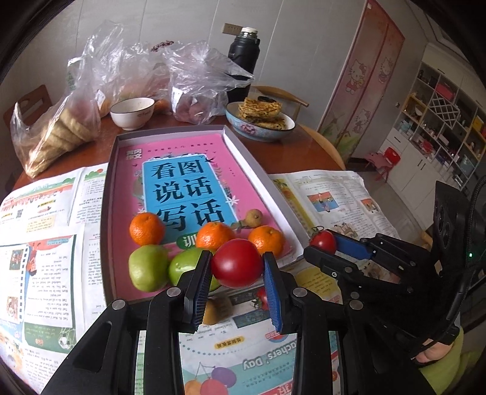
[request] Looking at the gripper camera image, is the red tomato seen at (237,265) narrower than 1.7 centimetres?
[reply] no
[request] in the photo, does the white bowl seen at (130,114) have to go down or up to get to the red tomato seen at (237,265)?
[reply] down
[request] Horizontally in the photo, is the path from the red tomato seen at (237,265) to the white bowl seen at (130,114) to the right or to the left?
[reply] left
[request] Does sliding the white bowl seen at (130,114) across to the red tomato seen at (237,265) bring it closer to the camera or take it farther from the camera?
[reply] closer
